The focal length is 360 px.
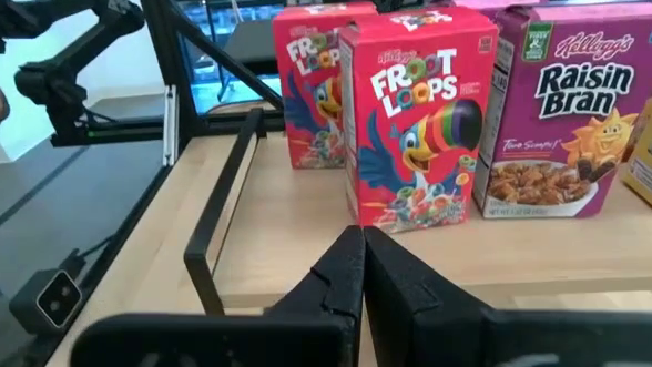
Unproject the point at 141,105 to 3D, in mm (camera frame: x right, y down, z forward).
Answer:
(-1759, -741, 3418)

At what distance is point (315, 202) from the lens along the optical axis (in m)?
0.271

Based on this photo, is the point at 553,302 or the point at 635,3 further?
the point at 553,302

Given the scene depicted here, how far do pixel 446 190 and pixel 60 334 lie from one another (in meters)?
0.389

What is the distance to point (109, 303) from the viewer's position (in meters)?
0.392

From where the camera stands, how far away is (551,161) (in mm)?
216

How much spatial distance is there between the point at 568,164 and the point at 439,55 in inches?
4.34

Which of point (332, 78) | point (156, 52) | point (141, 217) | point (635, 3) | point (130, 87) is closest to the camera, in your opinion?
point (635, 3)

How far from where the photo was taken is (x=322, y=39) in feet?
0.830

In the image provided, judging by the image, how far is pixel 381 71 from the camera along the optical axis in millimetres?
178

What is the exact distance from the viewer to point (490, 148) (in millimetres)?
221

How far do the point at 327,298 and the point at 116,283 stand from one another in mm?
440

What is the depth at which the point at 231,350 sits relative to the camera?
0.037 metres

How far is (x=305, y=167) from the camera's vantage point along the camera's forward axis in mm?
313

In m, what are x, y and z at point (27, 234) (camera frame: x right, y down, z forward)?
(-1.665, 0.284, 1.992)

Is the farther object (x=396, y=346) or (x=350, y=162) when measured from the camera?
(x=350, y=162)

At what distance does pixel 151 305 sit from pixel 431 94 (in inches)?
14.16
